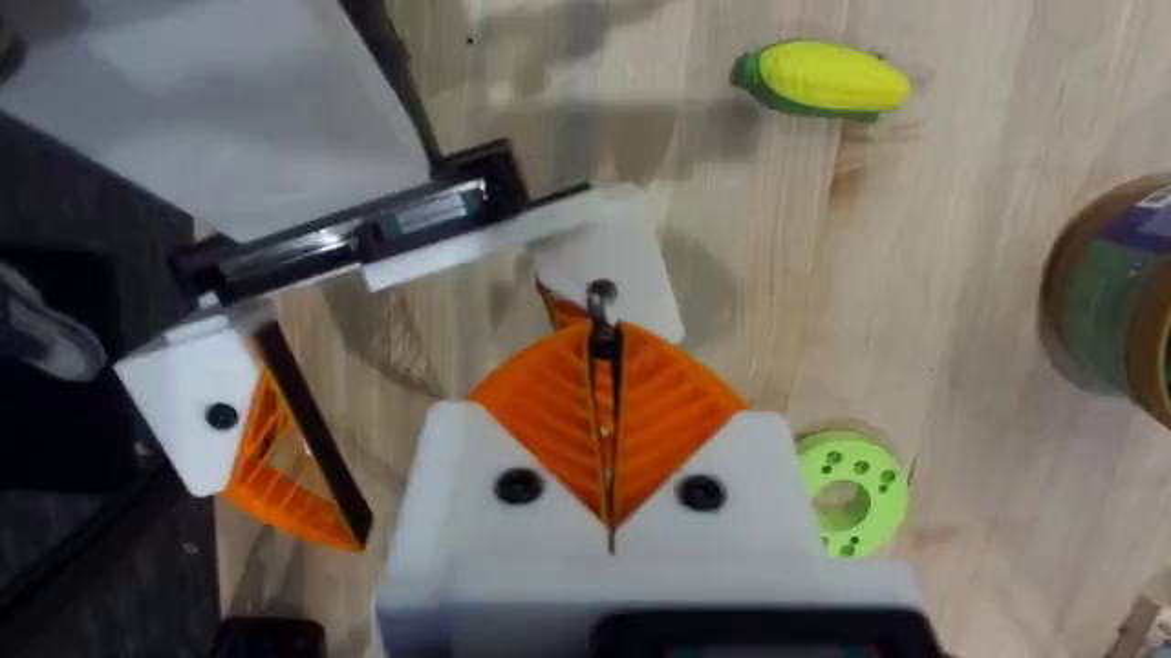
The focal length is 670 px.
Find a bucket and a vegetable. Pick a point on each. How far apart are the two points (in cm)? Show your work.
Bucket: pixel (1120, 282), depth ≈ 34.1 cm
Vegetable: pixel (824, 79), depth ≈ 33.7 cm
Offset across the image ≈ 18.4 cm
Depth offset = 34.1 − 33.7 = 0.4 cm
Straight-line distance = √(offset across the image² + depth offset²) = √(18.4² + 0.4²) = 18.4 cm
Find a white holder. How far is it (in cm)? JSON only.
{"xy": [632, 227], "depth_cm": 20.6}
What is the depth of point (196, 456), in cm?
21.9
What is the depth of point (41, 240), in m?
1.192
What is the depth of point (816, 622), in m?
0.094
